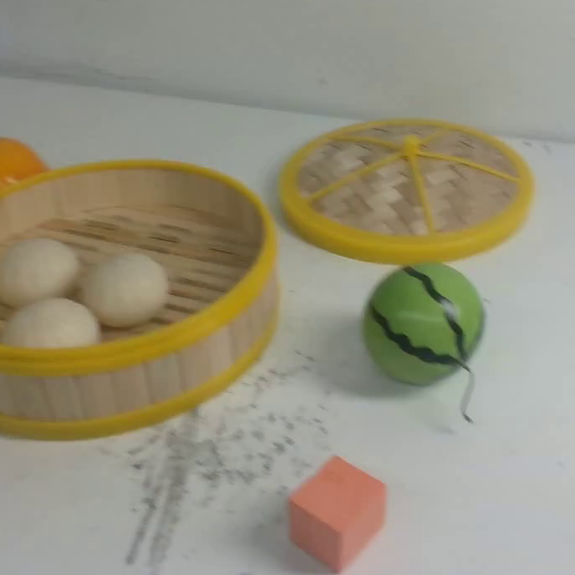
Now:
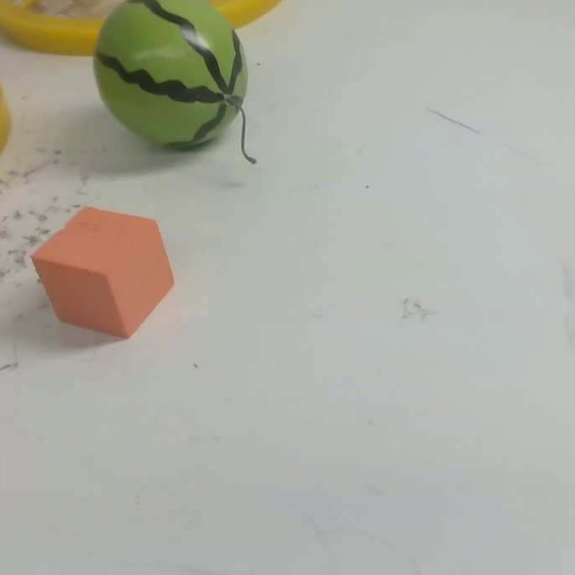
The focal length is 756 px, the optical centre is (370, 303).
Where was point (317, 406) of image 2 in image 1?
out of view
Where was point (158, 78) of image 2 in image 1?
[414, 343]
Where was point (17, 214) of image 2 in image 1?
[271, 417]
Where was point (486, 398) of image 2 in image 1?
out of view
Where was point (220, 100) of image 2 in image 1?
[456, 364]
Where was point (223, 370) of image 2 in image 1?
out of view
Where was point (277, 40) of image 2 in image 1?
[509, 278]
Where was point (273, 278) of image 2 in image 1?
[469, 552]
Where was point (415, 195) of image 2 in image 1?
out of view
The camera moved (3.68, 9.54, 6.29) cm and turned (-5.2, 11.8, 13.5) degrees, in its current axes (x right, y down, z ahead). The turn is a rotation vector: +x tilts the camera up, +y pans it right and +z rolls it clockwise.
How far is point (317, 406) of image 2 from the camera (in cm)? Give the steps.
Match in image 1: out of view, so can't triangulate
Estimated depth ≈ 28.2 cm
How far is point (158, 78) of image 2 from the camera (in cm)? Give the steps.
Match in image 1: (414, 343)
Lens distortion: small
With the camera's turn undone = (414, 343) rotated by (5.2, -11.8, -13.5) degrees = (259, 282)
Parallax in y = 282 - 78 = 204 px
Pixels from centre = 282 - 303 = -21 px
Depth = (focal length · move down - pixels from centre · move ahead) / parallax = (756 · 9.54 - (-21) · 6.29) / 204 = (7212.24 - (-132.09)) / 204 = 7344.33 / 204 = 36.0 cm
